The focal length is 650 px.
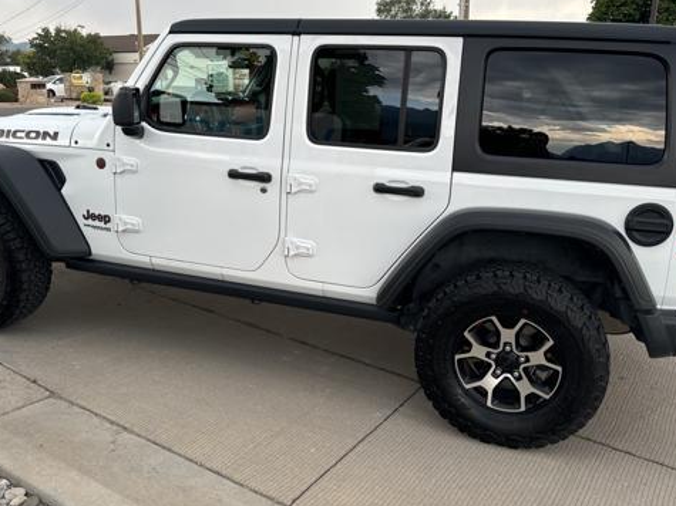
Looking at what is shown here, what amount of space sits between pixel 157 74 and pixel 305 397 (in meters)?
1.87

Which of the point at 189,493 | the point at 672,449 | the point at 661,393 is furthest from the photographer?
the point at 661,393

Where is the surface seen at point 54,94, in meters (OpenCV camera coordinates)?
(-17.10, -9.58, 38.98)

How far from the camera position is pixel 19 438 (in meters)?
2.80

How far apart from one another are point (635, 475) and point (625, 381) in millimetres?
960

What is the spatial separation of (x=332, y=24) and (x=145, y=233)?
150 cm

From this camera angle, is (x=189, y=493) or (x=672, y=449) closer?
(x=189, y=493)

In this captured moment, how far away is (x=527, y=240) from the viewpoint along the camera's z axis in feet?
9.63

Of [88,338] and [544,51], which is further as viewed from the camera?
[88,338]

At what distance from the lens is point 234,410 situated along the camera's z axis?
3.20m

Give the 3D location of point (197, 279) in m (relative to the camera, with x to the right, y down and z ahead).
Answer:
(-0.76, 0.14, 3.53)

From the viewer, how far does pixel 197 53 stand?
3390 millimetres

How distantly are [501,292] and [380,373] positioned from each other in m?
1.14

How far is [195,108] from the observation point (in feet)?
11.2

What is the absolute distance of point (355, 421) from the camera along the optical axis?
316 centimetres

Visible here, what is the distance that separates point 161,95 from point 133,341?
4.89ft

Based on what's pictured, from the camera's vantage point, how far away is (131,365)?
3.62 meters

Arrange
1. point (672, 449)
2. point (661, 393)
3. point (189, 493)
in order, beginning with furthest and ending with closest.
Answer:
1. point (661, 393)
2. point (672, 449)
3. point (189, 493)

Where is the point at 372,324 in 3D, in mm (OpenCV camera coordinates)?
(228, 480, 4387)

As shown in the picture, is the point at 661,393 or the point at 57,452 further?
the point at 661,393

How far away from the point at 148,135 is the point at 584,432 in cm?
266

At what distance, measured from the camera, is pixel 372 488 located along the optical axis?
104 inches

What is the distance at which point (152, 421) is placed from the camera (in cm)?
305
